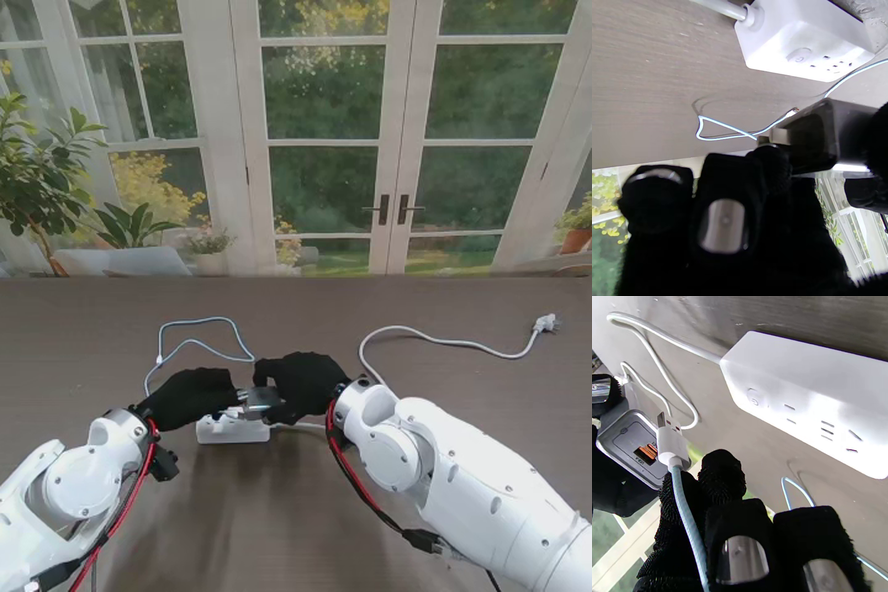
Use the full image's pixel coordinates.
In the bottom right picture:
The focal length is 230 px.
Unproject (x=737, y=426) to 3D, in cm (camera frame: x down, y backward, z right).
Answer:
(-2.3, -31.5, -0.5)

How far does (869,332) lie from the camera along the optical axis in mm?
106

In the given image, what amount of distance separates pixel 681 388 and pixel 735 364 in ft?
0.776

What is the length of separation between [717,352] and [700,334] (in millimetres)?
22

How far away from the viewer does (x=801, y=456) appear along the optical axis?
23.9 cm

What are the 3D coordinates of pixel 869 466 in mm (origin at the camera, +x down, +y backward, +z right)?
(12, -120, 63)

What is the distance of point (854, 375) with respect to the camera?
0.107 meters

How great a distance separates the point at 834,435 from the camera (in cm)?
12.0

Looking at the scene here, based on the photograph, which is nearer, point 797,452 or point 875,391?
point 875,391

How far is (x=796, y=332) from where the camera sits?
13.1 cm

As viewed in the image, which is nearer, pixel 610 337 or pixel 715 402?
pixel 715 402

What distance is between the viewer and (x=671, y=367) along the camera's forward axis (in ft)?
1.055

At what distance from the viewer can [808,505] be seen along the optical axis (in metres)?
0.323

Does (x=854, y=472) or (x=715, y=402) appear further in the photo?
(x=715, y=402)

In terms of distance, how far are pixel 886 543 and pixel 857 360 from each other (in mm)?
204

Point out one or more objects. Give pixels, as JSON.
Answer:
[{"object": "pale blue cable", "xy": [690, 528]}, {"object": "grey charger block", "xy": [632, 446]}, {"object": "white USB plug", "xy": [670, 442]}]

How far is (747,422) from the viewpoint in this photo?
277 millimetres
